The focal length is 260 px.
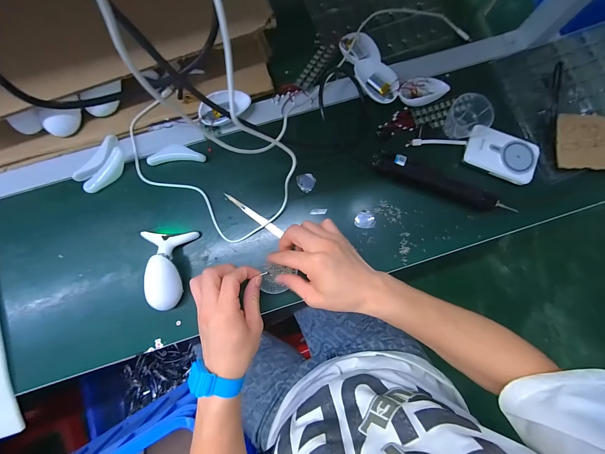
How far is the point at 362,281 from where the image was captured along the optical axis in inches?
12.24

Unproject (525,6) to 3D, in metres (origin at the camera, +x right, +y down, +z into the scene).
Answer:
(0.456, -0.451, 0.542)

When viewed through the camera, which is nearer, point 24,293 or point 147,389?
point 24,293

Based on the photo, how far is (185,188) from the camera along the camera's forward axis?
430 mm

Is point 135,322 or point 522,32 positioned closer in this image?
point 135,322

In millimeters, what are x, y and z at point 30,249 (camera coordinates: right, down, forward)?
(-435, 36, 424)

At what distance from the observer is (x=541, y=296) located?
3.646 feet

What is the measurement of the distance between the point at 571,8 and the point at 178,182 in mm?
671

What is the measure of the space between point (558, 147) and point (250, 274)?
0.54m

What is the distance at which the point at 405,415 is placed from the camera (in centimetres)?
27.7

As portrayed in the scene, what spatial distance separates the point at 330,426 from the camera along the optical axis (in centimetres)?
30.5

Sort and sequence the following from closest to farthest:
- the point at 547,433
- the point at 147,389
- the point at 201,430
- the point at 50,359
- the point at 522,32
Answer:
the point at 547,433, the point at 201,430, the point at 50,359, the point at 522,32, the point at 147,389

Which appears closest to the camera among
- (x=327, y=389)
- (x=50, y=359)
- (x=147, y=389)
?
(x=327, y=389)

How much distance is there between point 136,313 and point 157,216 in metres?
0.15

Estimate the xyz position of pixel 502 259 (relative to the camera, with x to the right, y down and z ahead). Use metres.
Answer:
(0.899, 0.148, 1.190)

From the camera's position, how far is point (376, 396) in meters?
0.32

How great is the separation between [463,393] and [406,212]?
0.32 meters

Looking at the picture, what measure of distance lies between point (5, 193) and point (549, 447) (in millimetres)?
767

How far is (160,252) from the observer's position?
0.39 m

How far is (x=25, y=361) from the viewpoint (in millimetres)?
397

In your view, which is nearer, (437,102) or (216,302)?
(216,302)

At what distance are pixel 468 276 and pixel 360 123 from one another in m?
1.17

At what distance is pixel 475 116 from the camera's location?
0.44 meters
